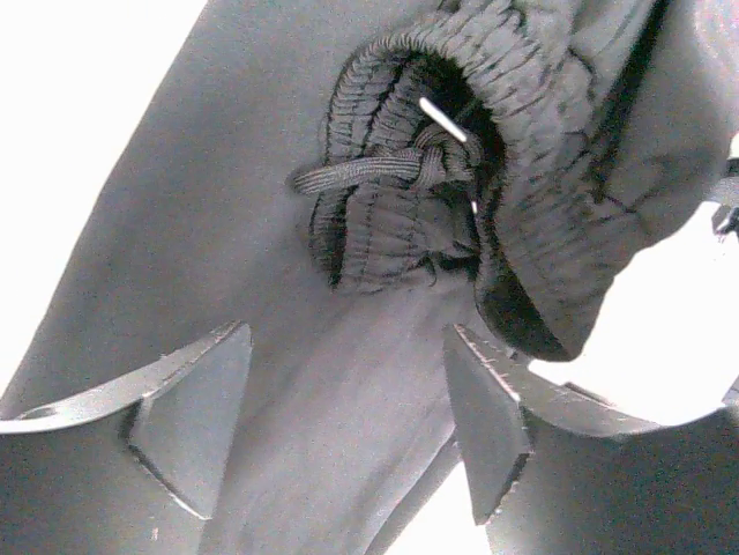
Locate the ribbed elastic waistband with one point.
column 520, row 104

Compute the norm of the vector from pixel column 31, row 249 to pixel column 420, row 334. I need it in inches. Roughly is fine. Number only.
7

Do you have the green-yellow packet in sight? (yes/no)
no

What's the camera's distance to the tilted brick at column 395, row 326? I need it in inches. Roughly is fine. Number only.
not in this picture

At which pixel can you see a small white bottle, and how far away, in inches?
small white bottle not found

